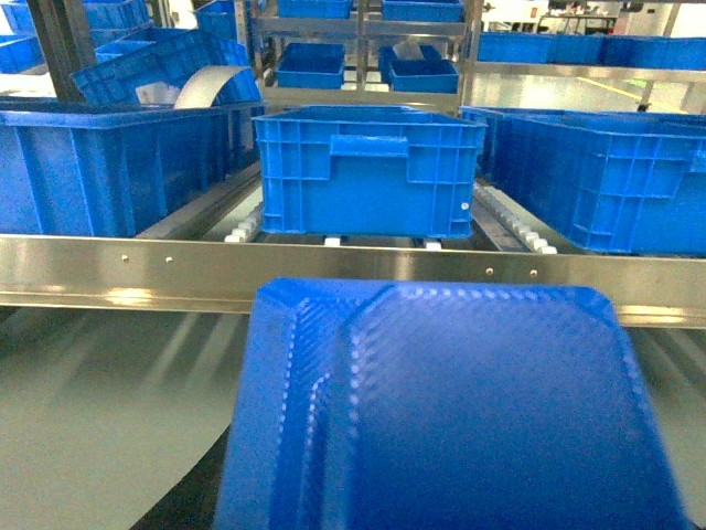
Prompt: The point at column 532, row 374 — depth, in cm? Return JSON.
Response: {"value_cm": 7}

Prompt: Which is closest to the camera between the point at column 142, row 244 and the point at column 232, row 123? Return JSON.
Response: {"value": "point at column 142, row 244"}

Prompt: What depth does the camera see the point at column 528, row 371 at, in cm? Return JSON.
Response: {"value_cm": 7}

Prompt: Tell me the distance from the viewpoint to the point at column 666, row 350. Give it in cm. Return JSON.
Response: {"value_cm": 102}

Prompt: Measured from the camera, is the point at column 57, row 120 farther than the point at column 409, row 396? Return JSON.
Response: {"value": true}

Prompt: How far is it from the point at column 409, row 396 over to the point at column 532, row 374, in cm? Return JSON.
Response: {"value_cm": 2}

